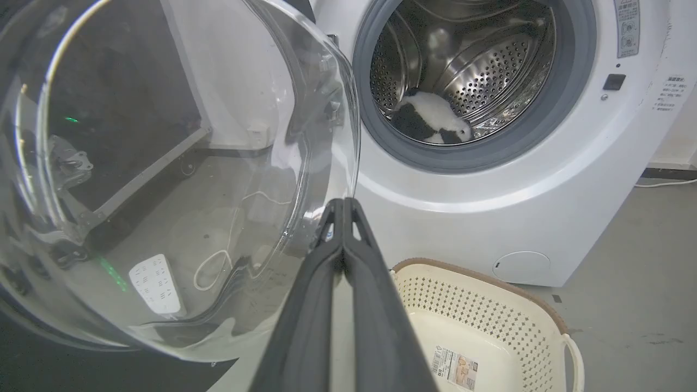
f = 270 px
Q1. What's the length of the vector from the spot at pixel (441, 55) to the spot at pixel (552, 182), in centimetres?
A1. Around 44.0cm

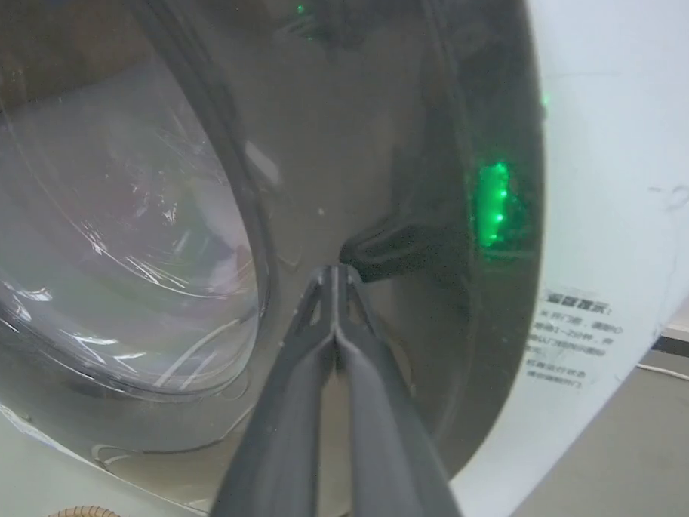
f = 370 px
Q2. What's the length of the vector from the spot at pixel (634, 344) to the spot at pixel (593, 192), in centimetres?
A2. Around 6.6cm

